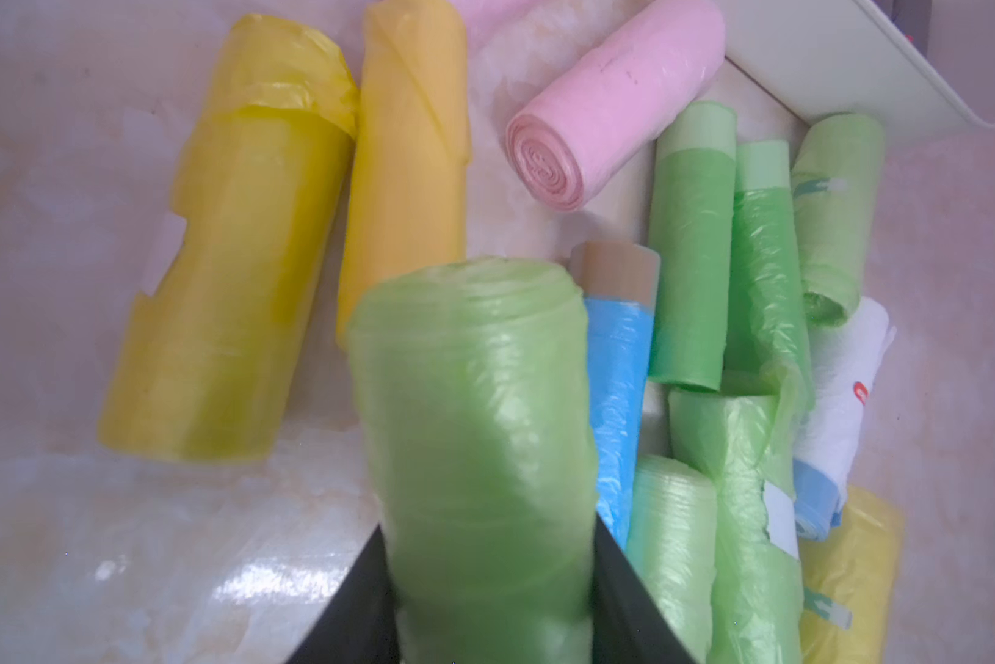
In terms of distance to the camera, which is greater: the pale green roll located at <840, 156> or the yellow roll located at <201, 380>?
The pale green roll
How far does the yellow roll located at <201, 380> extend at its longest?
13.3 cm
